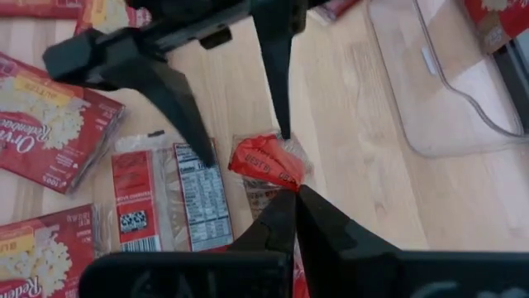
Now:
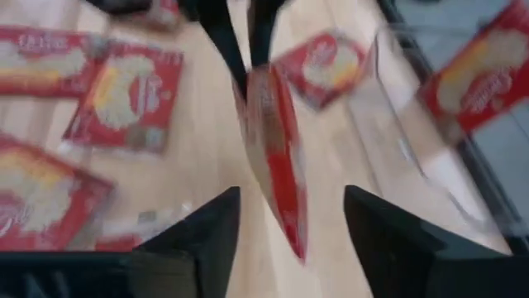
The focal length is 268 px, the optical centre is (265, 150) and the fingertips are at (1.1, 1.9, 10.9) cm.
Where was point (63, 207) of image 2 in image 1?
[77, 126]
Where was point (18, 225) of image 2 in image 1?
[41, 143]
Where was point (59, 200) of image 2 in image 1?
[72, 119]
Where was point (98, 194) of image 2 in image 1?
[108, 114]
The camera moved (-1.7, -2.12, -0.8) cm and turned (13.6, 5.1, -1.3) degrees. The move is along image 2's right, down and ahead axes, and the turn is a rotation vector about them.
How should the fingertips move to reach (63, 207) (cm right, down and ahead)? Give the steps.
Same point in image 1: (77, 126)
Lens distortion: small
With the camera's turn undone = (77, 126) rotated by (-13.6, -5.1, 1.3) degrees = (38, 186)
Parallax in x = 38 - 63 = -25 px
Pixels from centre = 38 - 265 = -227 px
Depth = (focal length × move right - pixels from centre × move ahead) / parallax = (268 × (-1.7) - (-227) × (-0.8)) / (-25) = (-455.6 - 181.6) / (-25) = -637.2 / (-25) = 25.5 cm
Right of the camera ≈ -19.5 cm
Down from the camera ≈ 5.5 cm
From the fingertips = (right, down, depth) - fingertips = (-19.5, 5.5, 25.5) - (1.1, 1.9, 10.9) = (-20.6, 3.6, 14.6) cm
Would closing now pinch that exact spot? no
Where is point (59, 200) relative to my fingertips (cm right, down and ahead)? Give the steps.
Same point in image 1: (72, 119)
Lens distortion: small
With the camera's turn undone = (72, 119) rotated by (-13.6, -5.1, 1.3) degrees = (34, 178)
Parallax in x = 34 - 59 = -25 px
Pixels from centre = 34 - 265 = -231 px
Depth = (focal length × move right - pixels from centre × move ahead) / parallax = (268 × (-1.7) - (-231) × (-0.8)) / (-25) = (-455.6 - 184.8) / (-25) = -640.4 / (-25) = 25.6 cm
Right of the camera ≈ -20.0 cm
Down from the camera ≈ 4.8 cm
From the fingertips = (right, down, depth) - fingertips = (-20.0, 4.8, 25.6) - (1.1, 1.9, 10.9) = (-21.1, 2.9, 14.7) cm
Would closing now pinch that exact spot? no
